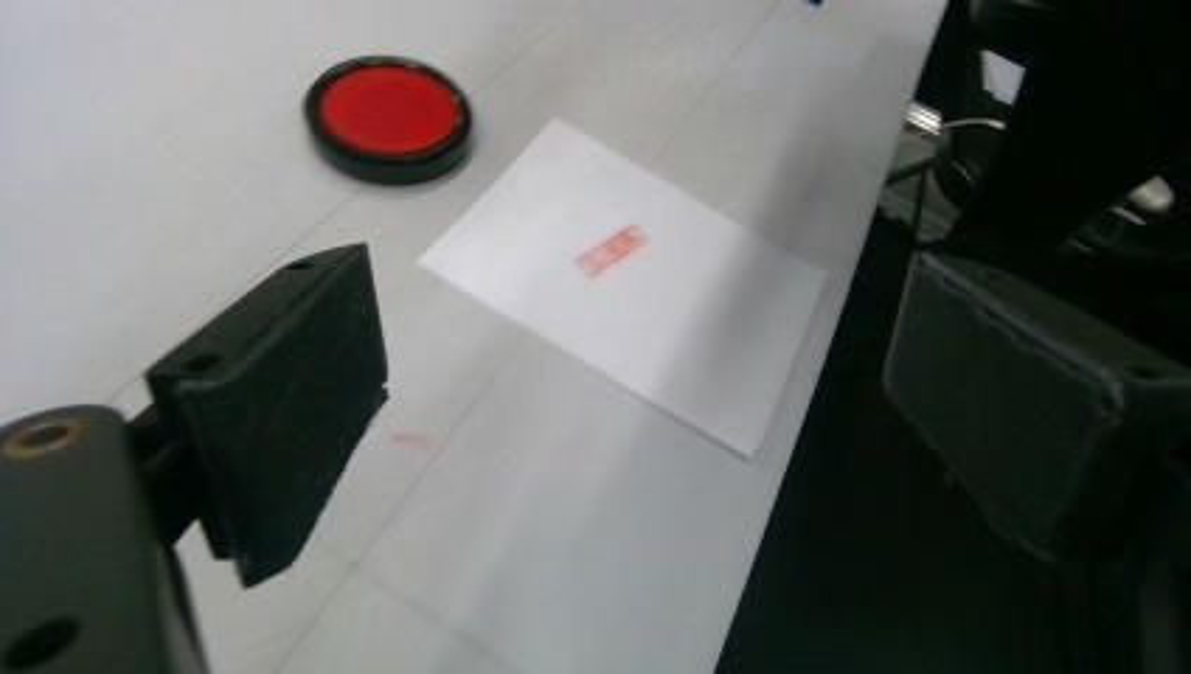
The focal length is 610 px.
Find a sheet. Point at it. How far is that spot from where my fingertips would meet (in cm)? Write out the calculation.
Where the fingertips would meet: at (622, 311), depth ≈ 10.8 cm
Sheet: at (661, 307), depth ≈ 25.1 cm
Forward = object depth − fingertip depth = 25.1 − 10.8 = 14.3 cm
Right of the fingertips ≈ 2.2 cm
Down from the fingertips ≈ -0.8 cm
Distance = √(forward² + right² + down²) = √(14.3² + 2.2² + (-0.8)²) = 14.5 cm
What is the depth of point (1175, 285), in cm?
33.3
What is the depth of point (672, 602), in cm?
19.1
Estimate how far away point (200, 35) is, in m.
0.28
